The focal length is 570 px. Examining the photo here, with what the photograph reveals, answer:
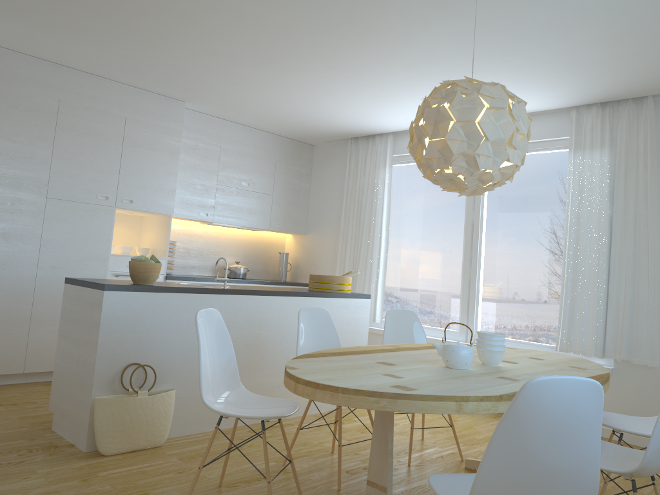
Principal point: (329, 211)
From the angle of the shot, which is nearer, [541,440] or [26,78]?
[541,440]

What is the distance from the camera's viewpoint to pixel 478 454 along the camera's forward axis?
3796 mm

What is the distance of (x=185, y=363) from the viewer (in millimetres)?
3699

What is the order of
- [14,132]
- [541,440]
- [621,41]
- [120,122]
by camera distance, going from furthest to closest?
1. [120,122]
2. [14,132]
3. [621,41]
4. [541,440]

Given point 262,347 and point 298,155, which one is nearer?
point 262,347

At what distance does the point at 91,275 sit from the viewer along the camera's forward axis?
5068 millimetres

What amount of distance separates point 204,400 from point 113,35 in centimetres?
286

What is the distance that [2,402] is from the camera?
13.5ft

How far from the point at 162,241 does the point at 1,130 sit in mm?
1759

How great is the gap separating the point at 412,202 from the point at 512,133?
343 cm

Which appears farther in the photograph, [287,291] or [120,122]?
[120,122]

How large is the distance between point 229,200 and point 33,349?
247 centimetres

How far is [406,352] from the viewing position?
307 centimetres

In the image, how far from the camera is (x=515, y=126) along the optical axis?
9.15 feet

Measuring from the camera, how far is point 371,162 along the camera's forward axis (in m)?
6.49

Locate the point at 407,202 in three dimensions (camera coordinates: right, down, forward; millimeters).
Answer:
(854, -97, 6273)

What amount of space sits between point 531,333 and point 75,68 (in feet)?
15.3

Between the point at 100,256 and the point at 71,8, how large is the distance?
225 centimetres

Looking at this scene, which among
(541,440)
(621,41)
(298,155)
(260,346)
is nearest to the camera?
(541,440)

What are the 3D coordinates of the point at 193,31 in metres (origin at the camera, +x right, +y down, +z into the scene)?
(-0.95, -1.25, 3.97)

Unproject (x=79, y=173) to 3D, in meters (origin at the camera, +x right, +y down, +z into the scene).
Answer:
(-2.20, -0.33, 5.01)

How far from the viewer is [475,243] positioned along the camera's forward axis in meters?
5.59

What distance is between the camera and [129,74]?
5.02 metres
